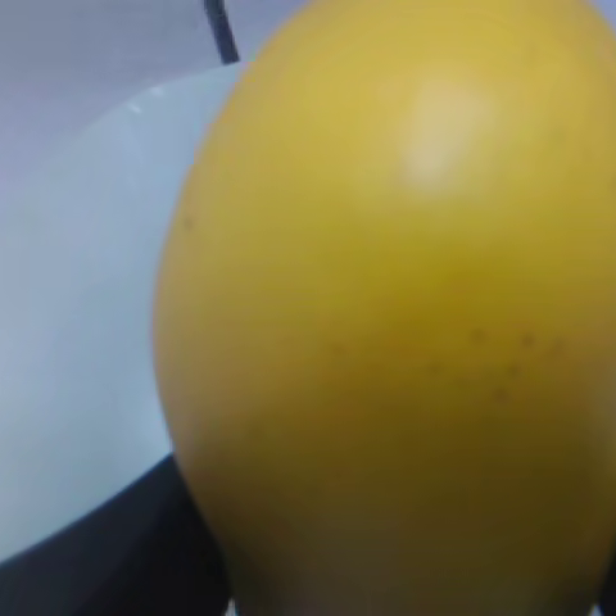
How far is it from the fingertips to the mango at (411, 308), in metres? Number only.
0.065

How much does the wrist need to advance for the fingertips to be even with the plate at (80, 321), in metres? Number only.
0.042

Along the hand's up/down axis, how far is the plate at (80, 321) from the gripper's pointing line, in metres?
0.012 up

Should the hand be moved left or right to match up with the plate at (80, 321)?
left

